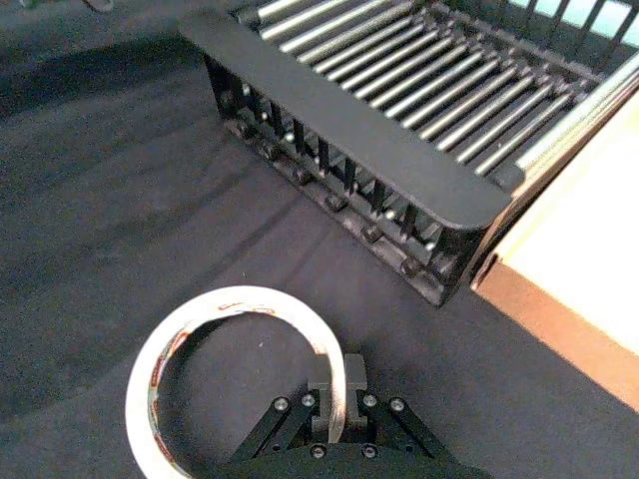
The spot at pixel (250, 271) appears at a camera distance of 0.238 metres.
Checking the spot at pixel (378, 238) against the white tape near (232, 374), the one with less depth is the white tape near (232, 374).
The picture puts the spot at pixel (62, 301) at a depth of 0.230 metres.
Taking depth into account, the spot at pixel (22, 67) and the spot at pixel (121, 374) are 0.339 metres apart.
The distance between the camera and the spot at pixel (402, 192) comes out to 0.154 metres.
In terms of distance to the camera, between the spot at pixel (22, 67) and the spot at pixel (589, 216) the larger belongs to the spot at pixel (22, 67).
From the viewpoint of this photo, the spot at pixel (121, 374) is 0.204 metres away.
